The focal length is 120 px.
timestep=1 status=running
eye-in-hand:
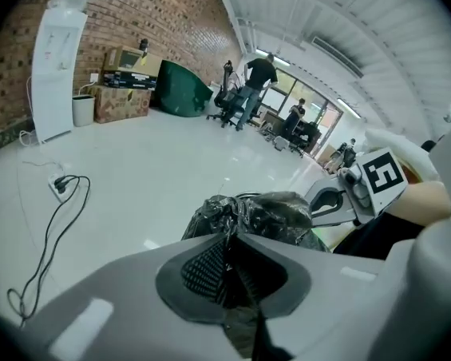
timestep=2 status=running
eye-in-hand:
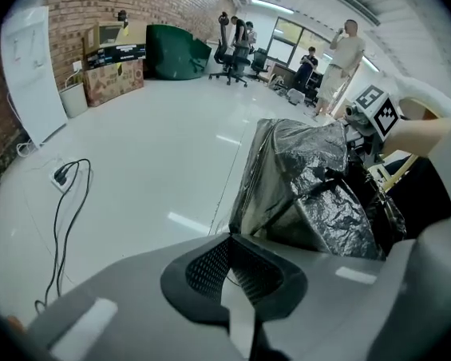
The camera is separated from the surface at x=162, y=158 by 0.45 meters.
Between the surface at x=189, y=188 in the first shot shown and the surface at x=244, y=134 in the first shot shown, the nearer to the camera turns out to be the surface at x=189, y=188 in the first shot shown.
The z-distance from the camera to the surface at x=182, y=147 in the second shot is 0.51 meters.
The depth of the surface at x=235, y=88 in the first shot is 2.20 meters.
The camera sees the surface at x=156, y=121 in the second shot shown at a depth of 0.60 meters.
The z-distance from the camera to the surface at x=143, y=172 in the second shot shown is 0.39 meters.
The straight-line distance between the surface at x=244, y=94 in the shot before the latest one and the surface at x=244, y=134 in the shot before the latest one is 0.85 meters.
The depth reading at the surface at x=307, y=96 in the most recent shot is 2.81 meters.
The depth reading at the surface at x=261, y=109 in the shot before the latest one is 4.62 meters.
